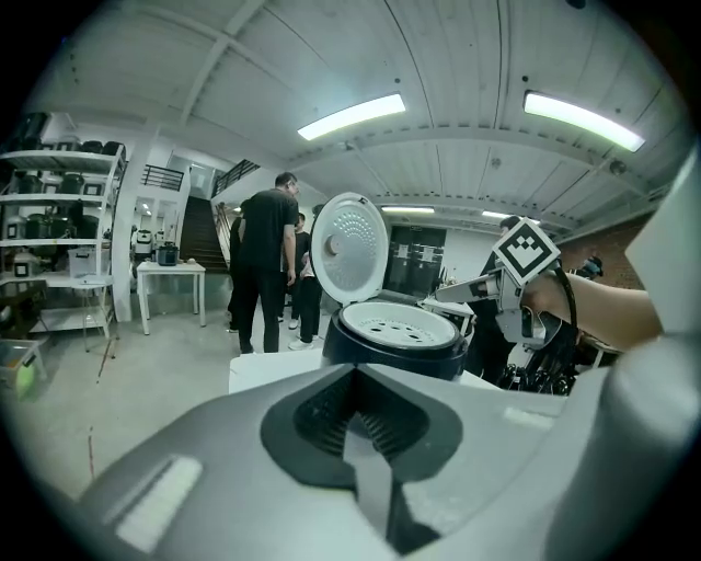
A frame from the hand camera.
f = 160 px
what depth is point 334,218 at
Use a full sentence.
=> Point 334,218 is at a depth of 33.9 cm.
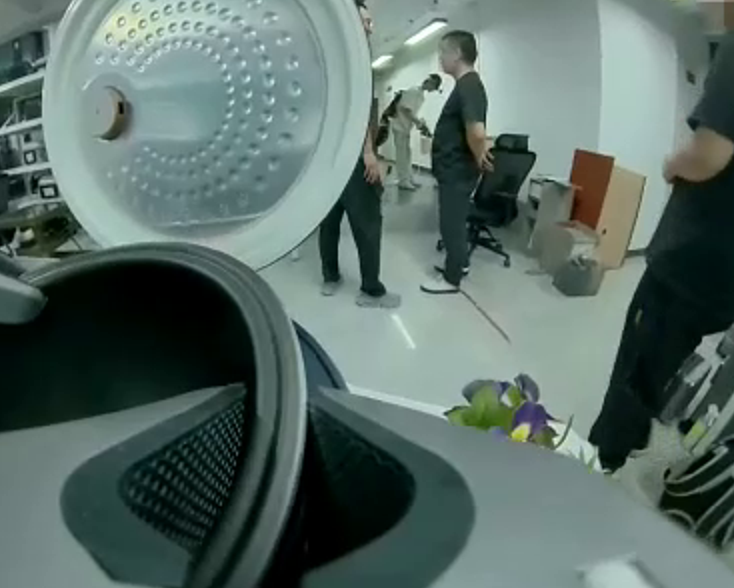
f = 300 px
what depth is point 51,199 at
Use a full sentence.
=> Point 51,199 is at a depth of 180.0 cm.
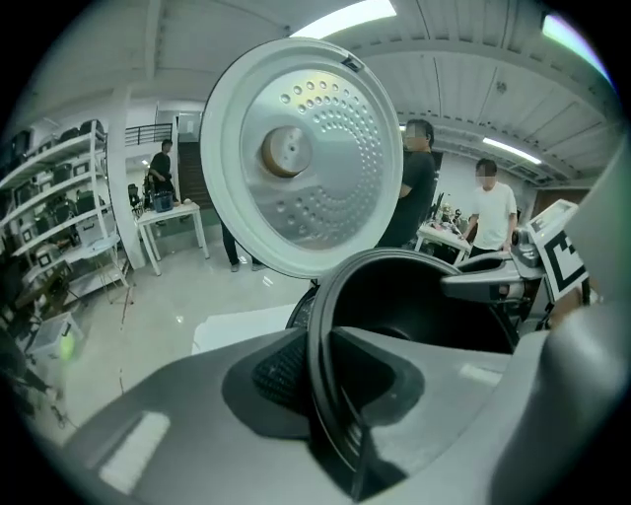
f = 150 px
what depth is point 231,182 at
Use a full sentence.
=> Point 231,182 is at a depth of 8.8 cm.
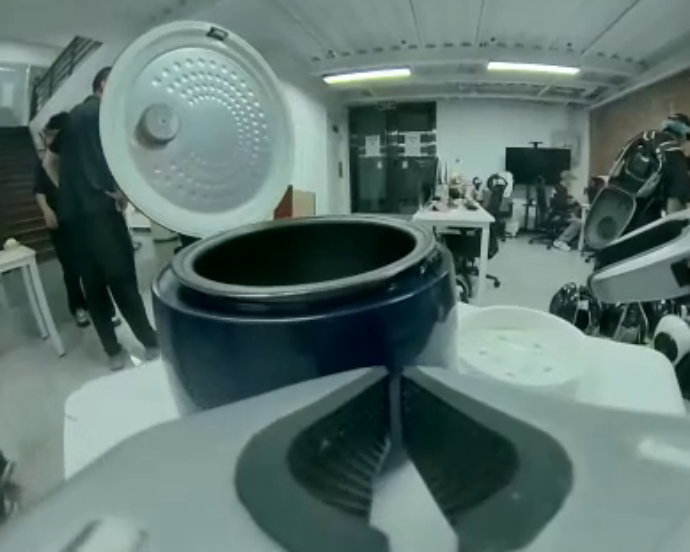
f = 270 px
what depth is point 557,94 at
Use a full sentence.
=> Point 557,94 is at a depth of 299.8 cm.
